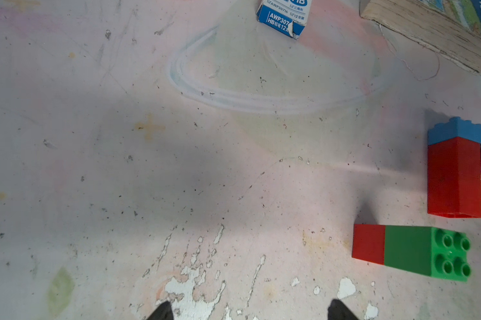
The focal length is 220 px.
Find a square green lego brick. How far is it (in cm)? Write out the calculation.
Position in the image: (428, 251)
Edges: (424, 274), (432, 227)
Span in pixels = sqrt((432 - 424)^2 + (274 - 227)^2) = 48 px
Real span: about 3.1 cm
Distance from the camera = focal length * real span / span in pixels = 220 * 3.1 / 48 = 14.2 cm
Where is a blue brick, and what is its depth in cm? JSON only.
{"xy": [458, 128], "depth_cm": 23.2}
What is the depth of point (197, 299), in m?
0.180
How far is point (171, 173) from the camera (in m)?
0.188
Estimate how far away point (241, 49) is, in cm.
22.0
